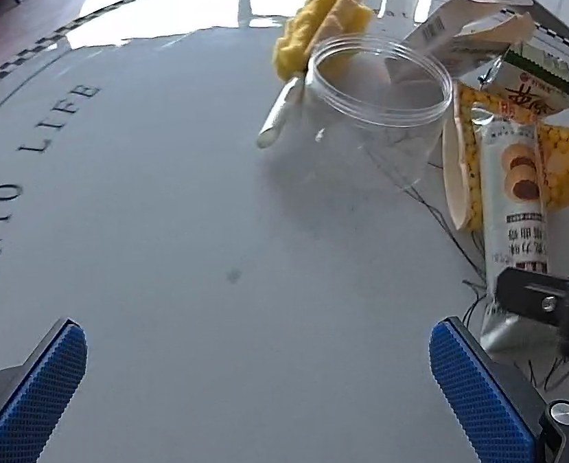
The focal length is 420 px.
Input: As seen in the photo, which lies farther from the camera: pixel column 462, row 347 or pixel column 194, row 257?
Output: pixel column 194, row 257
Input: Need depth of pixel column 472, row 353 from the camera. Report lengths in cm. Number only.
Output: 9.0
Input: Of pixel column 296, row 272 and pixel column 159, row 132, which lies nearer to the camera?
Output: pixel column 296, row 272
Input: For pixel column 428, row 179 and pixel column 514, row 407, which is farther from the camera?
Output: pixel column 428, row 179
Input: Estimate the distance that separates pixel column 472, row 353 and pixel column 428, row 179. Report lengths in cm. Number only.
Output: 17.1
